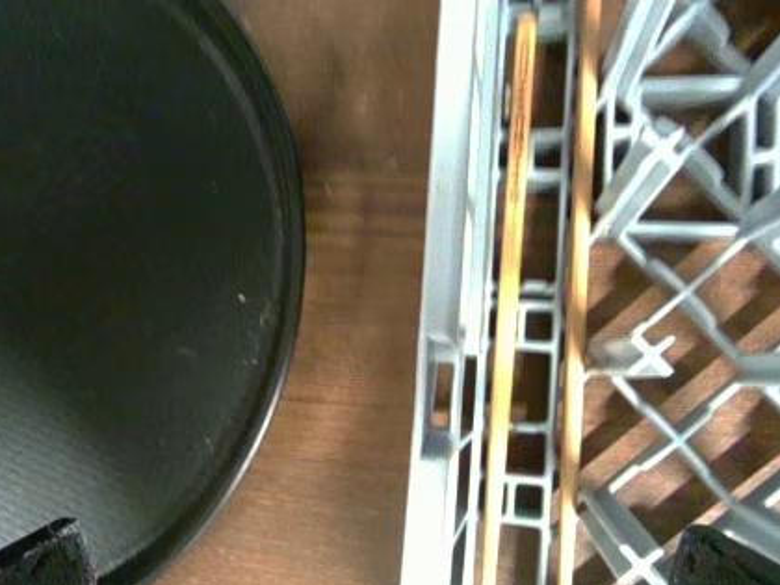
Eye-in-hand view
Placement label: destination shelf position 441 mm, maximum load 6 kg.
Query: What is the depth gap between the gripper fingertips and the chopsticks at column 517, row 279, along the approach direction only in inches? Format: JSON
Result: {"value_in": 5.8}
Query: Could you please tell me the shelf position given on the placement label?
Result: The shelf position given is 441 mm.
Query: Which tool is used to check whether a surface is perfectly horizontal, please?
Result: A spirit level.
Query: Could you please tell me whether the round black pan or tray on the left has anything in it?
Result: It looks empty apart from a few tiny specks.
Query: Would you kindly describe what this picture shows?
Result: A round black pan or tray sits on a brown wooden surface beside a pale grey rack holding two thin wooden sticks, with dark gripper tips at the bottom corners.
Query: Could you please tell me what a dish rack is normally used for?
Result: It is normally used to hold washed dishes and utensils while they dry.
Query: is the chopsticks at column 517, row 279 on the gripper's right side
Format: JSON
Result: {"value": true}
